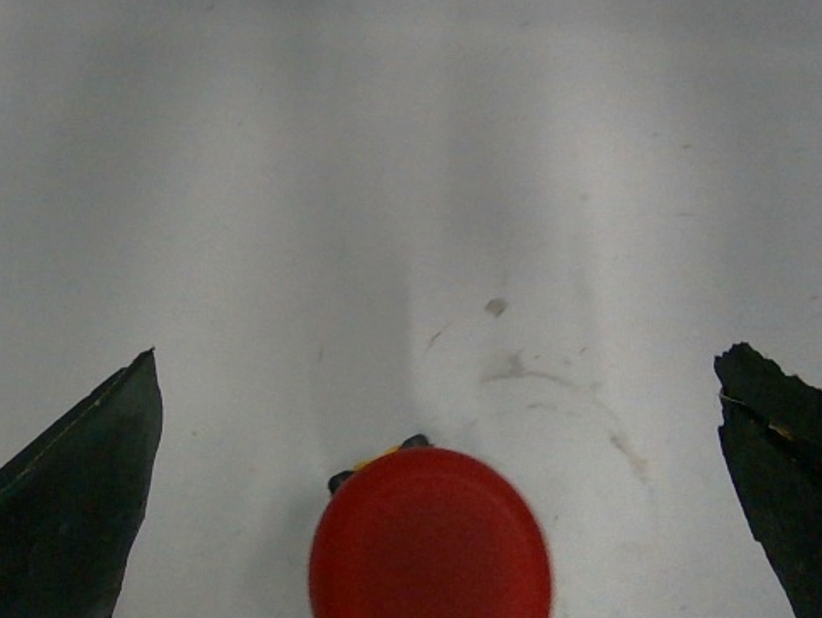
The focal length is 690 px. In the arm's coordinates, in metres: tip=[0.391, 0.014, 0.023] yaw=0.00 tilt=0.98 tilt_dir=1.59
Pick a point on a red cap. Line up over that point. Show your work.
Red cap: at (432, 542)
Going straight down, the gripper lands at: (422, 462)
Offset right in the image ≈ -0.001 m
Offset up in the image ≈ -0.020 m
Image right, in the arm's axes = (cos(yaw), sin(yaw)) = (cos(0.00), sin(0.00)) = (1.000, 0.000)
Image up, in the arm's axes = (-sin(yaw), cos(yaw)) = (0.000, 1.000)
Move = offset right · image right + offset up · image up = -0.001 · (1.000, 0.000) + (-0.020) · (0.000, 1.000) = (-0.001, -0.020) m
Goal = tip + move = (0.391, 0.014) + (-0.001, -0.020) = (0.390, -0.006) m
Length of the move = √((-0.001)² + (-0.020)²) = 0.02002 m
Lined up before the move (within 0.02 m)? 0.02002 ≥ 0.02, so no
